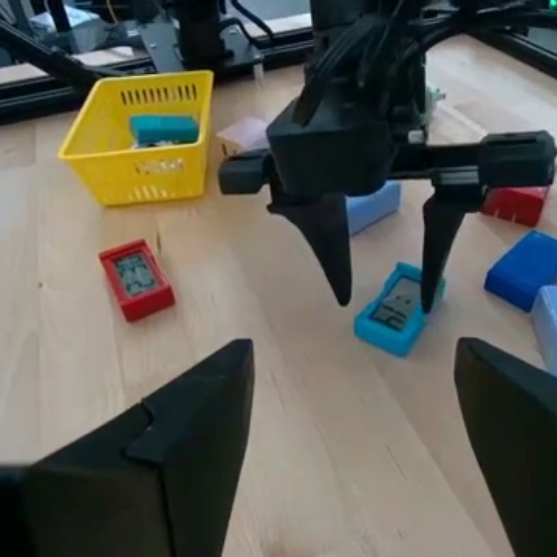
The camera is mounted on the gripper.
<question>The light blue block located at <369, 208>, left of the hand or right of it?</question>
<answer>Right.</answer>
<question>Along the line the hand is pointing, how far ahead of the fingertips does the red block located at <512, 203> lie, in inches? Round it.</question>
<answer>About 11in.</answer>
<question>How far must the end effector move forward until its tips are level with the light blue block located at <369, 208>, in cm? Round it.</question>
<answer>About 28cm.</answer>
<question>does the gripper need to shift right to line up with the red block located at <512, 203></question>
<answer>Yep.</answer>
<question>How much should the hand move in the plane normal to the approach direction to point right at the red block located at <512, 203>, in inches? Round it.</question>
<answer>Right by 6in / down by 1in.</answer>
